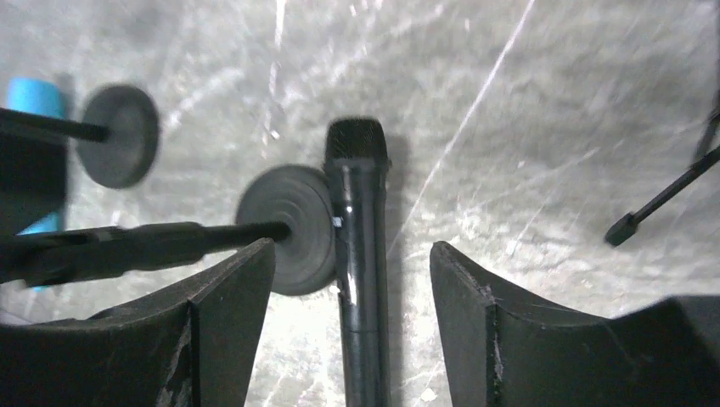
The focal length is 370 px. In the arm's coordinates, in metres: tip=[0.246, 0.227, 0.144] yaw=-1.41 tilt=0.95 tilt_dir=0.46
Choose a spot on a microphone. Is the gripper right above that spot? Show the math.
Microphone: at (356, 167)
Spot straight below the gripper: (430, 230)
Gap right in the image ≈ -0.038 m
Gap up in the image ≈ 0.044 m
Image right, in the arm's axes = (cos(yaw), sin(yaw)) = (cos(-1.41), sin(-1.41)) = (0.160, -0.987)
Image up, in the arm's axes = (-sin(yaw), cos(yaw)) = (0.987, 0.160)
Move = gap right * image right + gap up * image up = -0.038 * (0.160, -0.987) + 0.044 * (0.987, 0.160) = (0.037, 0.045) m
Target = tip + move = (0.246, 0.227) + (0.037, 0.045) = (0.283, 0.272) m
Length of the move = sqrt(0.037^2 + 0.045^2) = 0.058 m
Lined up (within 0.02 m)? 0.058 >= 0.02, so no
